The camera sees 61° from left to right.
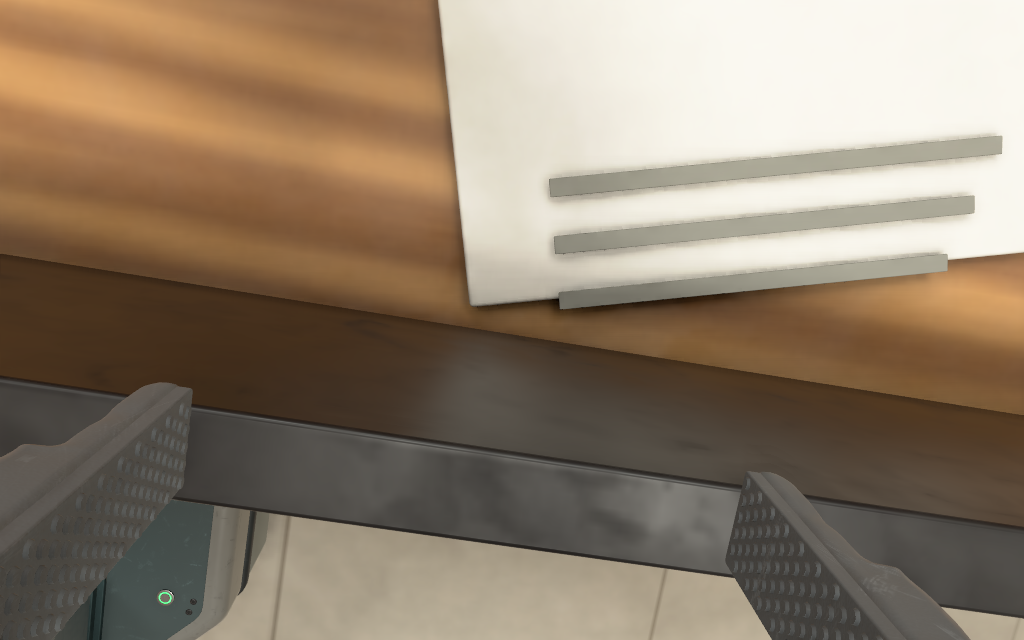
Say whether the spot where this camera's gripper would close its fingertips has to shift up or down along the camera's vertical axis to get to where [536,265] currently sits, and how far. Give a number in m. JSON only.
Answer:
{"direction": "up", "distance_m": 0.061}

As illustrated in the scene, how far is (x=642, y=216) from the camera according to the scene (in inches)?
15.24

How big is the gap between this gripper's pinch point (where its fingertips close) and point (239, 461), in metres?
0.076

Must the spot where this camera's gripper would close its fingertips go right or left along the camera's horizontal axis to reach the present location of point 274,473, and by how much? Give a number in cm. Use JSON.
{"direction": "left", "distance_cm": 5.6}

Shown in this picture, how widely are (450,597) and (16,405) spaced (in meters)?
1.223

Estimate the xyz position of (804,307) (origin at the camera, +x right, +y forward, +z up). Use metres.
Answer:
(0.136, 0.407, 0.006)

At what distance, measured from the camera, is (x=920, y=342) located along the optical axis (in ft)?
1.354

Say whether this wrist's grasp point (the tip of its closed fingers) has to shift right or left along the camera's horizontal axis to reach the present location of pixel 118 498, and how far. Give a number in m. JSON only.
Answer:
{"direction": "left", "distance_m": 0.062}

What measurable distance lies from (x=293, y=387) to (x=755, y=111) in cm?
23.4

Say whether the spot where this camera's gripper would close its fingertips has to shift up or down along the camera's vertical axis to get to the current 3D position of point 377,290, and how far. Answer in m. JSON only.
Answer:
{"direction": "up", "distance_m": 0.050}

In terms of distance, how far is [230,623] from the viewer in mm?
1380

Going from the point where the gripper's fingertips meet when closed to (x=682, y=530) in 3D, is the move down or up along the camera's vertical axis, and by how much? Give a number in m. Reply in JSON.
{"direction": "down", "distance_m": 0.024}

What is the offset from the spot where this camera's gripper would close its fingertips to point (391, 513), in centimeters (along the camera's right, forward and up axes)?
(-2.4, 4.4, -1.8)

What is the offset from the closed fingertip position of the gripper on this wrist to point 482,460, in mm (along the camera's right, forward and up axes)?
(2, 42, -3)

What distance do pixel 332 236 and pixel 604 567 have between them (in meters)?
1.109

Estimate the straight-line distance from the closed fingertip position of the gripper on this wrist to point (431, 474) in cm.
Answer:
4.4

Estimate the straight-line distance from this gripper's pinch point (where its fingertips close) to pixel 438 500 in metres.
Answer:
0.047

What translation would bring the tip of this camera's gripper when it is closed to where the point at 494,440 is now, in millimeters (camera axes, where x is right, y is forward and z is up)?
(5, 50, 2)

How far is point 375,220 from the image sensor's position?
390 millimetres

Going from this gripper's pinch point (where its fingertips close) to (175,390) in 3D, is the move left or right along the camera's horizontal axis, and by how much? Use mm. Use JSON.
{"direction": "left", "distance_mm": 64}
